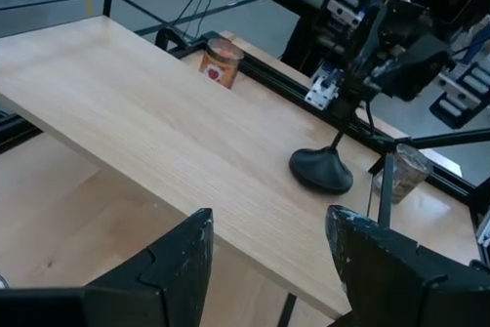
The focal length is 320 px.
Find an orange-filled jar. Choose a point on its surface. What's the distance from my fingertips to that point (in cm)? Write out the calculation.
Where the fingertips would meet: at (268, 217), depth ~ 11.0 cm
Orange-filled jar: at (224, 55), depth ~ 59.8 cm
Forward = object depth - fingertip depth = 59.8 - 11.0 = 48.8 cm
Right of the fingertips ~ -3.8 cm
Down from the fingertips ~ -22.2 cm
Total distance = sqrt(forward**2 + right**2 + down**2) = sqrt(48.8**2 + (-3.8)**2 + (-22.2)**2) = 53.7 cm
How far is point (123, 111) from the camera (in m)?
0.295
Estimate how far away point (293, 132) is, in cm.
37.8
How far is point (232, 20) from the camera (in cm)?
299.4
